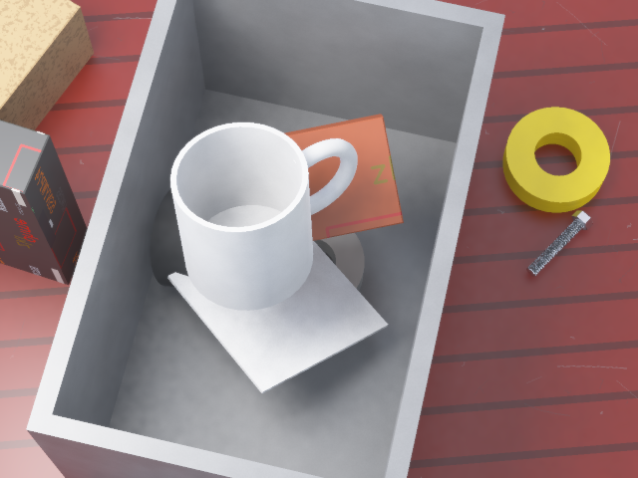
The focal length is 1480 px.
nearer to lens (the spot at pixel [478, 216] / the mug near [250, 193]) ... The mug near [250, 193]
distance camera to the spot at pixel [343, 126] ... 0.87 m
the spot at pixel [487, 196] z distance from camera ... 1.01 m
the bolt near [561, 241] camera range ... 0.99 m
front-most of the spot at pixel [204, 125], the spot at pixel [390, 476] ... The spot at pixel [390, 476]
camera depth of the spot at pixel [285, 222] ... 0.78 m
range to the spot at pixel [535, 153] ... 1.02 m
